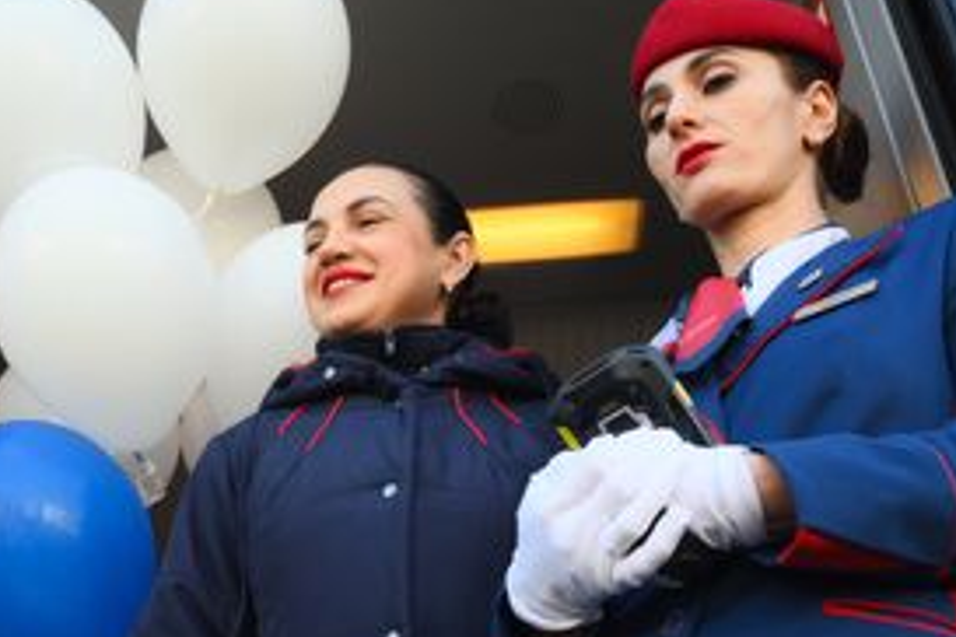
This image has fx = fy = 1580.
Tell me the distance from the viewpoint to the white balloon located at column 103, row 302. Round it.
1.8 metres
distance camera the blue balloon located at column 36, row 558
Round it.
1.7 metres
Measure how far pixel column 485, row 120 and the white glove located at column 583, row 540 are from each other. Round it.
1.6 metres
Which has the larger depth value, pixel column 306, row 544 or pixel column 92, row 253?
Pixel column 92, row 253
